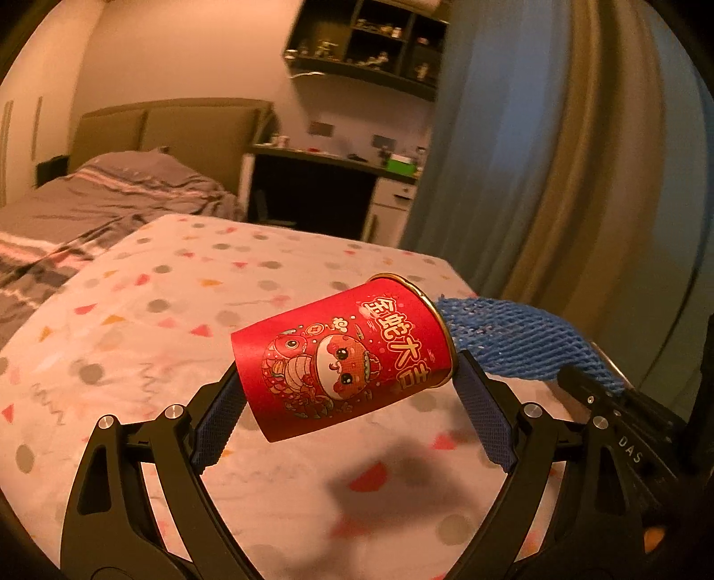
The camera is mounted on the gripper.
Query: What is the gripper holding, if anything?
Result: The gripper is holding a red paper cup with a cartoon design and Chinese characters.
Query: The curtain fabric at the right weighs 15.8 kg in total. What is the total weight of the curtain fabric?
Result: The curtain fabric weighs 15.8 kg in total.
Query: Tell me if the red paper cup located at (344, 362) is nearer to the camera than 6cm.
Result: No.
Query: the desk located at (330, 188) or the spot at pixel (249, 269) nearer to camera
Result: Should be the spot at pixel (249, 269).
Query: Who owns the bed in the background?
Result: Can't tell from the photo.
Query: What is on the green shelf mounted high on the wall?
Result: The wall shelf is actually dark, not green, and it holds various small items.
Query: How much distance separates the camera from the spot at pixel (226, 92)? (in centimetres)
Result: Close to 140.2cm.
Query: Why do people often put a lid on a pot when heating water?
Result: A lid keeps heat in, so the water boils faster.
